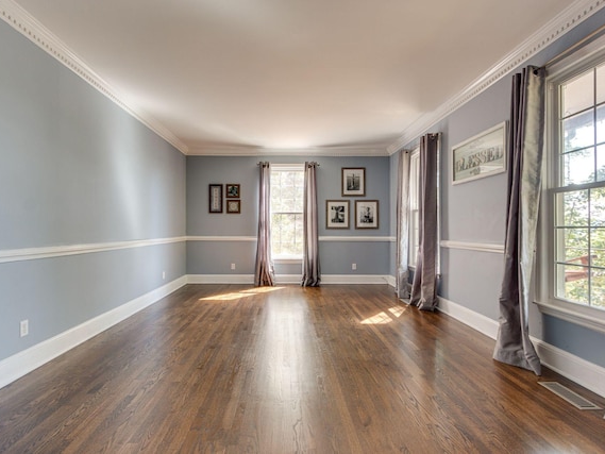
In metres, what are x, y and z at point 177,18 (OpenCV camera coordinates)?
(-0.91, -1.51, 2.43)

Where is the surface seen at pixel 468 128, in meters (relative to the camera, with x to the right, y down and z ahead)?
(1.84, -1.10, 3.85)

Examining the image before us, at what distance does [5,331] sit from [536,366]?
376cm

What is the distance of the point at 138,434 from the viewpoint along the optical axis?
1746 mm

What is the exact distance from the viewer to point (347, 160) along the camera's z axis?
667 centimetres

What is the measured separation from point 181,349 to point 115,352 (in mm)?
556

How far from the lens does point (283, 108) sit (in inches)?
169

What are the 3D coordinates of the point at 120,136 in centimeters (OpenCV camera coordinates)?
(-215, -106, 393)

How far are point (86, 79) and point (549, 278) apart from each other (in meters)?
4.42

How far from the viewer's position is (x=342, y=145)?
6.28m

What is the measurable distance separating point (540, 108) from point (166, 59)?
3115mm

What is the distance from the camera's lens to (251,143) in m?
6.04

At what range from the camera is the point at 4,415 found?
6.23ft

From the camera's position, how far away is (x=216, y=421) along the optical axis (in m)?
1.87

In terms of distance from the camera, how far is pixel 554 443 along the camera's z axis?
1750 mm

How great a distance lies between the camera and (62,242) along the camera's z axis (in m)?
2.86

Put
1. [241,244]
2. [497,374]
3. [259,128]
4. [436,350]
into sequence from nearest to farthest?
[497,374], [436,350], [259,128], [241,244]

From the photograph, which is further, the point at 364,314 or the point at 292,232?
the point at 292,232

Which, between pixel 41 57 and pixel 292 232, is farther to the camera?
pixel 292 232

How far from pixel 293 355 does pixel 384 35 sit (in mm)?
2701

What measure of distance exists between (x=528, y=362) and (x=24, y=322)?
3745mm

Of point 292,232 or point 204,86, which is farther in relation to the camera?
point 292,232

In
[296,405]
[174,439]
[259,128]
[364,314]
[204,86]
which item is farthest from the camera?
[259,128]
